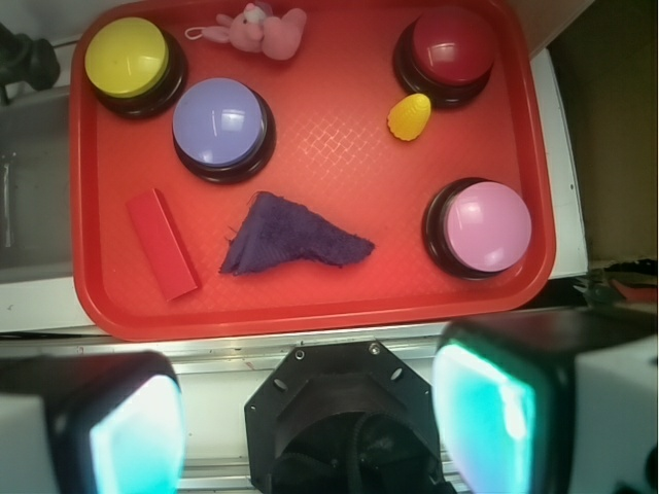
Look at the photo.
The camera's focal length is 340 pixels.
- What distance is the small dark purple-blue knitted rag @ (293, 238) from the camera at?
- 11.0 in.
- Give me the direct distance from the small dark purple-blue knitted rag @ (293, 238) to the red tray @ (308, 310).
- 2.4 in.
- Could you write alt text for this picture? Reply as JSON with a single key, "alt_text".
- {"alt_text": "Top-down view of a tray holding round push buttons, a plush toy, a folded cloth and other small items, with gripper fingers at the bottom edge."}
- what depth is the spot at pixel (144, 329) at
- 11.0 in.
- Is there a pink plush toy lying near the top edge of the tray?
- Yes, there is.
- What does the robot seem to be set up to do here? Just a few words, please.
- Handling small objects on a tray
